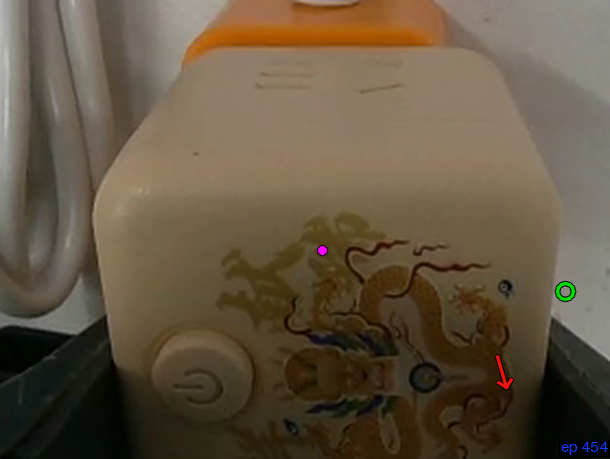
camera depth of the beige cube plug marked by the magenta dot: 10.4 cm
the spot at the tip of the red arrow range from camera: 11.0 cm
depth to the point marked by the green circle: 19.2 cm
